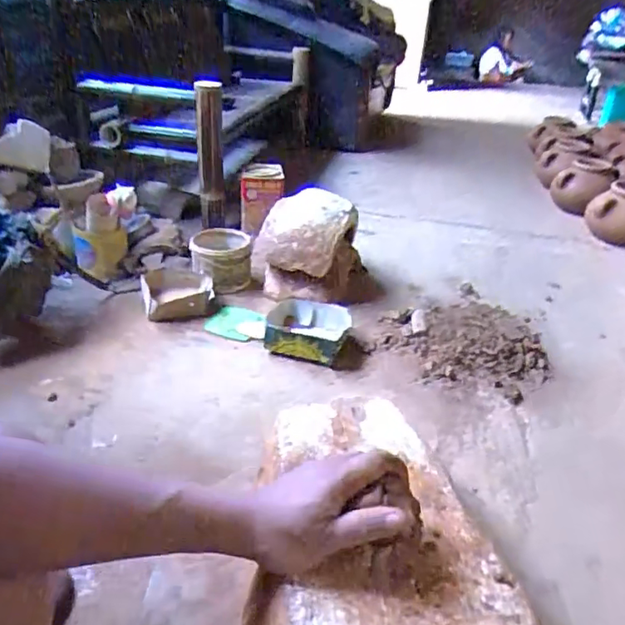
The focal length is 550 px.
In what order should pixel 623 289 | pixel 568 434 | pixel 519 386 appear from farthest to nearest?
pixel 623 289 > pixel 519 386 > pixel 568 434

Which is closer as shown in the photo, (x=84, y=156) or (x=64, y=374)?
(x=64, y=374)

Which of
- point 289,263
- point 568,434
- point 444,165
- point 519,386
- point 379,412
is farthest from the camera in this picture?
point 444,165

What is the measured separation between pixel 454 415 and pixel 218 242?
2.640 feet

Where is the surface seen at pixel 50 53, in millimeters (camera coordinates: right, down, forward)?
(-797, -787, 1665)

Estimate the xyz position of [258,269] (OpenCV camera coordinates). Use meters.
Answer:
(-0.149, -0.119, 1.530)

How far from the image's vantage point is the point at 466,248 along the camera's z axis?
2079 mm

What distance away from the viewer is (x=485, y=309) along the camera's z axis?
1.52 m

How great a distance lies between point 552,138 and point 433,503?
2491mm

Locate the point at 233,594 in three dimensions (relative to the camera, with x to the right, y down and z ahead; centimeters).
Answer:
(-7.5, 27.0, 53.0)

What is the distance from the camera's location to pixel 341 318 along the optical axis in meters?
1.38

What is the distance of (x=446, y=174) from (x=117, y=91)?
1.54 metres

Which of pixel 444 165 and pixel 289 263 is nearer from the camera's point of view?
pixel 289 263

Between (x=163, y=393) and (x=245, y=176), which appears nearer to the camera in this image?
(x=163, y=393)

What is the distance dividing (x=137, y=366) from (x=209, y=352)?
0.17 m

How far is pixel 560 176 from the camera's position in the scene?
222.2 centimetres

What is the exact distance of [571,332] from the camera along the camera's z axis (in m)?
1.51

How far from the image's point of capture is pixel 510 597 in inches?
16.63

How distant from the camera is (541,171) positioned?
2373mm

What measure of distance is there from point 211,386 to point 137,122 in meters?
0.92

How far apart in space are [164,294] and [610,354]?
3.864 feet

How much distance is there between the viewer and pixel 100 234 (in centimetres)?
151.7

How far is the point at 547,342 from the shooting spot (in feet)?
4.82
